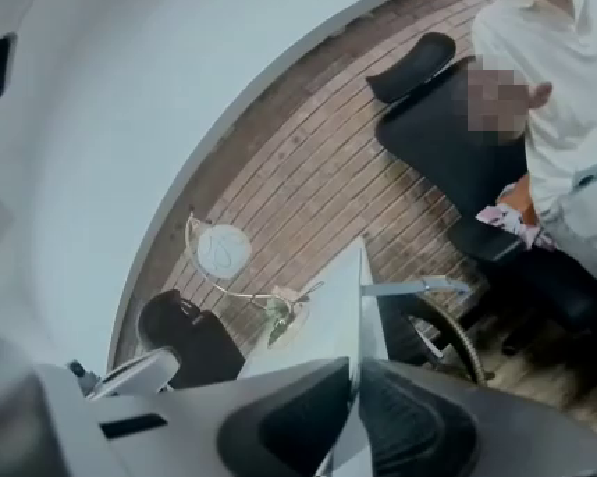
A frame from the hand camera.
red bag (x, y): not found
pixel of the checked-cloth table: not in view
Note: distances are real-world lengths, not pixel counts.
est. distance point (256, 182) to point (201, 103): 37.7 cm
